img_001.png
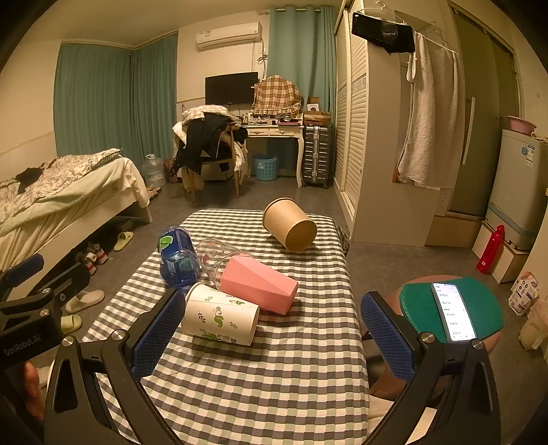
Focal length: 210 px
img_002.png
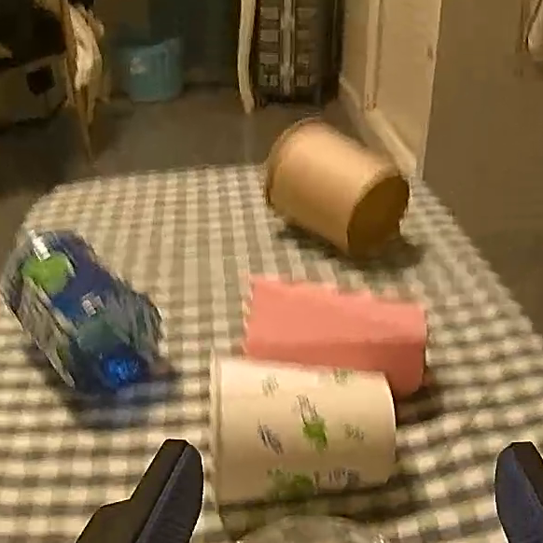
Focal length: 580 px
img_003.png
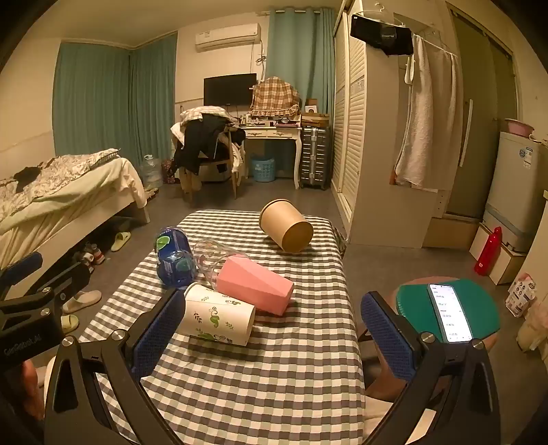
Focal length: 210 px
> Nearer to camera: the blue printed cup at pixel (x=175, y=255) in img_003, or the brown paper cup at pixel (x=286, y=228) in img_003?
the blue printed cup
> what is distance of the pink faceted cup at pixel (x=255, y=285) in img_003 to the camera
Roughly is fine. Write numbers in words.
twenty-seven centimetres
